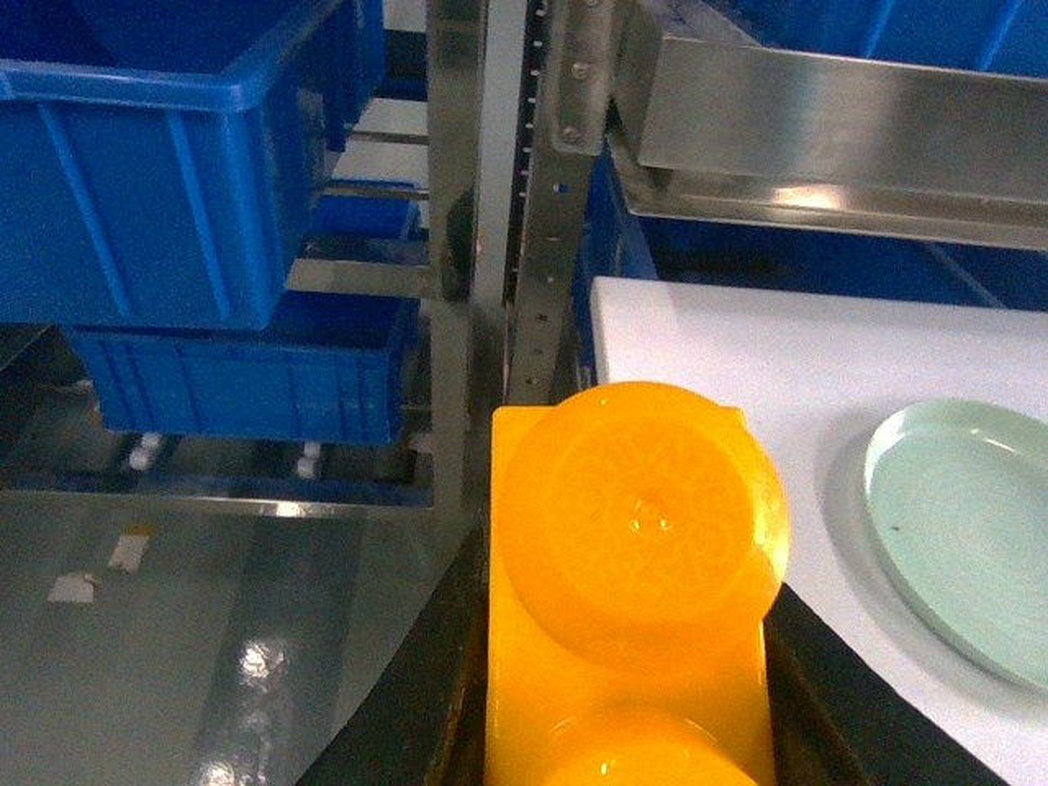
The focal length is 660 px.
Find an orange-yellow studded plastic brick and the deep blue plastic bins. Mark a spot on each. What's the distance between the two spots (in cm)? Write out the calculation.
Orange-yellow studded plastic brick: pixel (631, 573), depth ≈ 6.4 cm
Deep blue plastic bins: pixel (154, 179), depth ≈ 38.9 cm
Gap in the image plane ≈ 28.0 cm
Depth gap = 38.9 − 6.4 = 32.5 cm
Distance = √(gap in the image plane² + depth gap²) = √(28.0² + 32.5²) = 42.9 cm
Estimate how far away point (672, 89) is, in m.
0.36
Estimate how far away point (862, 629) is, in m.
0.33
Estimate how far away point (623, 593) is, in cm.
6.3
